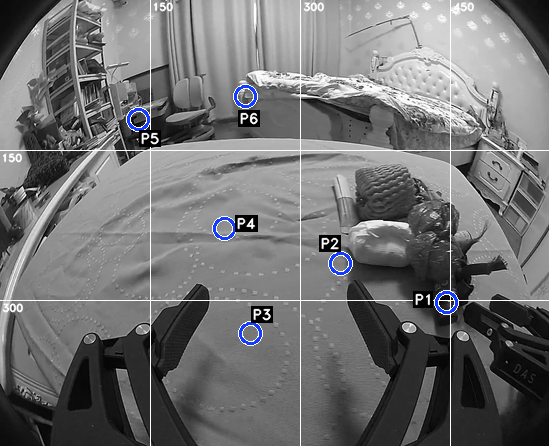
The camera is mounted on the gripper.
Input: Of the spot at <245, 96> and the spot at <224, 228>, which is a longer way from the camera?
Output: The spot at <245, 96>.
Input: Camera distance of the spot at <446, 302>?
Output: Around 0.123m.
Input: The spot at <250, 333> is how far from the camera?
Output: Around 0.140m.
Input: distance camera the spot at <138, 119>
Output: Around 1.473m.
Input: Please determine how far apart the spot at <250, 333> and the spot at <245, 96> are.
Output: Around 2.181m.
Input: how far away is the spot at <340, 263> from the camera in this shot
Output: Around 0.182m.
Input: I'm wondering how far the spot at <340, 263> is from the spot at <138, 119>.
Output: Around 2.167m.
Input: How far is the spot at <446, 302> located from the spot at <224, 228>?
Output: Around 0.226m.
